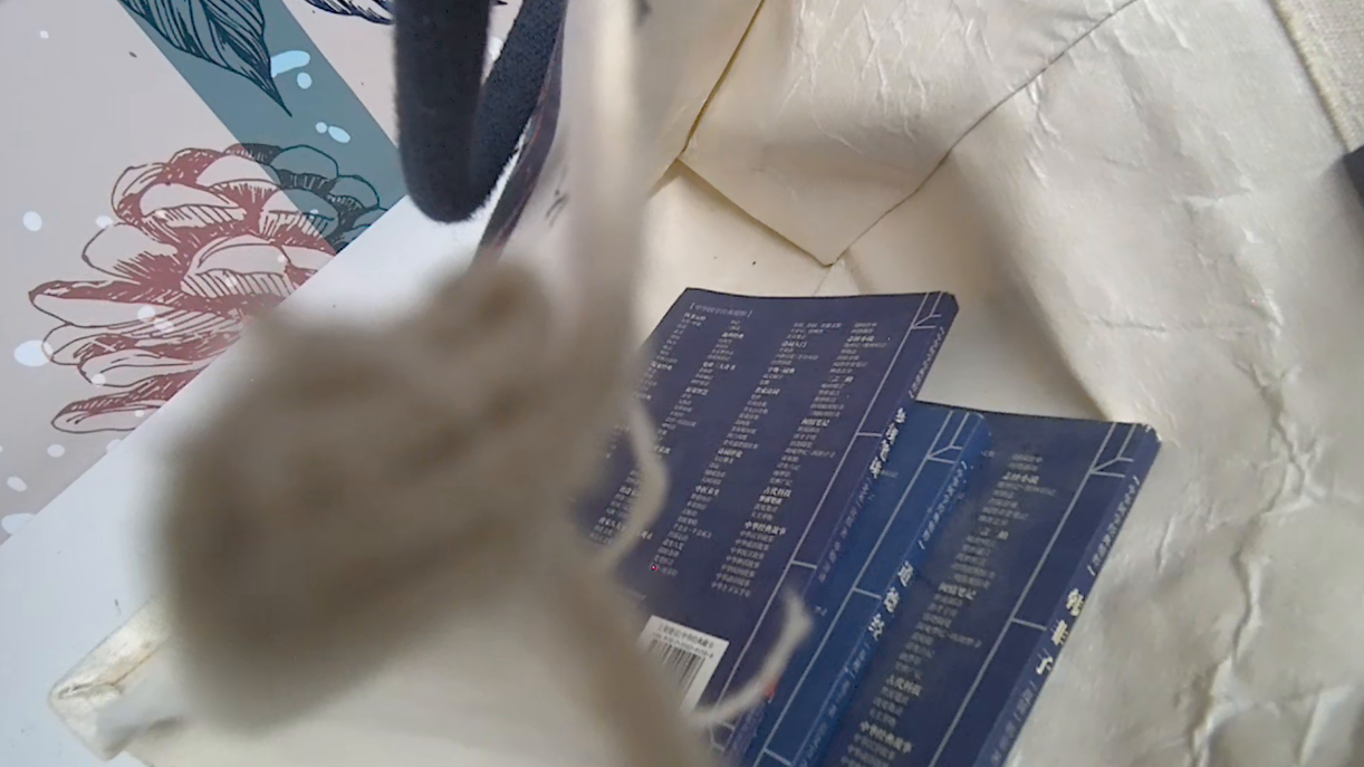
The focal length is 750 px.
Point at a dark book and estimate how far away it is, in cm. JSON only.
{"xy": [990, 609], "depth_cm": 19.8}
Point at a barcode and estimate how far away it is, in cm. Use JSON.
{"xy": [684, 650], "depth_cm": 22.5}
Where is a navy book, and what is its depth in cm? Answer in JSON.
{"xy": [938, 446], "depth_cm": 24.0}
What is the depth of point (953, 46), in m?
0.231
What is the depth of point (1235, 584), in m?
0.170
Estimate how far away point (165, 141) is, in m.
0.515
